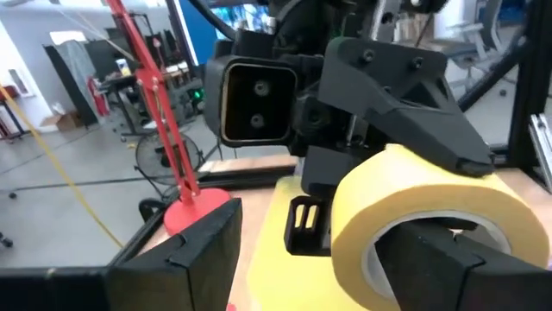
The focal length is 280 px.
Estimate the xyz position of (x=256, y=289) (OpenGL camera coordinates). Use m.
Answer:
(-0.026, -0.157, -0.333)

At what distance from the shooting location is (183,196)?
1.896 ft

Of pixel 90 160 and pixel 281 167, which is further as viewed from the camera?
pixel 90 160

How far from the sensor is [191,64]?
2.901 ft

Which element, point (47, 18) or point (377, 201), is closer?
point (377, 201)

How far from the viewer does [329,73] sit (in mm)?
129

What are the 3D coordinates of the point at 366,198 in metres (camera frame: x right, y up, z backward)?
(0.027, -0.012, -0.085)

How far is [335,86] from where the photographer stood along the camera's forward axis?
0.127 meters

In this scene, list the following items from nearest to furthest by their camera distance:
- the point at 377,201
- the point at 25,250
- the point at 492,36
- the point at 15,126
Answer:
the point at 377,201, the point at 25,250, the point at 492,36, the point at 15,126

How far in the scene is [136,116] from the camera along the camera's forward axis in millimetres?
4773

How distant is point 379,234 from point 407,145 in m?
0.033

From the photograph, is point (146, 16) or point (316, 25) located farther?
point (146, 16)

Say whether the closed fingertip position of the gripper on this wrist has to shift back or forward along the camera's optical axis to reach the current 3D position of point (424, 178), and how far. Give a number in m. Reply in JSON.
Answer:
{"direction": "back", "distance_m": 0.031}

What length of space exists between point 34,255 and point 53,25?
3960mm

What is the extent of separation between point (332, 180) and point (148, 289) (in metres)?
0.109

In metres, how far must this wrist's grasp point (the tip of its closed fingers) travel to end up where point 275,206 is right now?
0.368

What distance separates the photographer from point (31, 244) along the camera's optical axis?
90.76 inches

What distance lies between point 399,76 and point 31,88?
5.954 metres

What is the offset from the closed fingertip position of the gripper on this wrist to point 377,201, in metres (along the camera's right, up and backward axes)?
(0.019, 0.007, 0.029)

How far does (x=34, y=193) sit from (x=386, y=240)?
4299mm

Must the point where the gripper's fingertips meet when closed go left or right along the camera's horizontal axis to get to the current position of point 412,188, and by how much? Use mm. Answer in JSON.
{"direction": "right", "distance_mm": 27}

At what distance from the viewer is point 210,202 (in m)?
0.593

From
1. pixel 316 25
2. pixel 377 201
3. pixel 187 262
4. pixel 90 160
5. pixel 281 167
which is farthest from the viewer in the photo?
pixel 90 160

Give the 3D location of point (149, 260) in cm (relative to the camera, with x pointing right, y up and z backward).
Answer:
(-2.8, -2.2, -6.1)

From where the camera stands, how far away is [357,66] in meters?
0.129

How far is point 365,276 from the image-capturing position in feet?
0.302

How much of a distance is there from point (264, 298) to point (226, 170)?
1.455 ft
